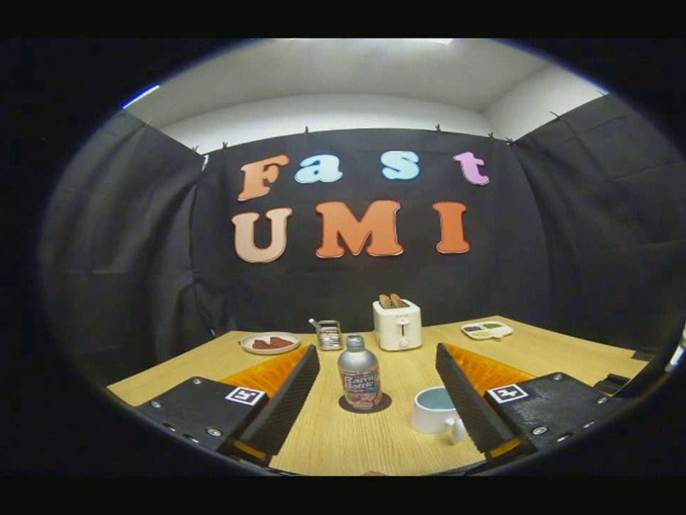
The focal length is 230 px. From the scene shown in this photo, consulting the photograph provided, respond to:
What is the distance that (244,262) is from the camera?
1129 mm

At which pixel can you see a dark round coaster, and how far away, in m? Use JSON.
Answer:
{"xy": [384, 403], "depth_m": 0.368}

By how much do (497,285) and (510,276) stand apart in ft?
0.294

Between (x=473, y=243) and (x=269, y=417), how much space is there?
1.117 meters

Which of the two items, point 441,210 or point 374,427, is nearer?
point 374,427

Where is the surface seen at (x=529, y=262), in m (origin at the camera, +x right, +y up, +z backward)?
(0.935, -0.016, -0.907)

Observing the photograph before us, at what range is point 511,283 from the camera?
91.7 centimetres

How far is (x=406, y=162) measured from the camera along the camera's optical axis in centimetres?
105.9

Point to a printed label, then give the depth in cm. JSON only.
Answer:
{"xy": [359, 379], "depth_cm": 34.7}

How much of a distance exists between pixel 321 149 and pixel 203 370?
1.241 meters

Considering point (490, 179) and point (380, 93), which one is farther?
point (380, 93)

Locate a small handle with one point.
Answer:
(452,429)

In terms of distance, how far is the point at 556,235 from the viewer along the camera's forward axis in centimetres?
82.1

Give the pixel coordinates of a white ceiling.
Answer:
(350,71)

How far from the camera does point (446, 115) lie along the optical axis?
5.545 ft

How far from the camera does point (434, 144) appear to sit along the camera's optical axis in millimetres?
1055

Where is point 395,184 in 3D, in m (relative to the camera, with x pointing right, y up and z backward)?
(0.243, 0.405, -1.051)

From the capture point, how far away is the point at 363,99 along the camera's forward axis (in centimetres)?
170.9

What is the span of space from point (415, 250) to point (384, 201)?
300 millimetres

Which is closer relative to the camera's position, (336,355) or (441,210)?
(336,355)

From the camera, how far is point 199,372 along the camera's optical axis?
0.529 m
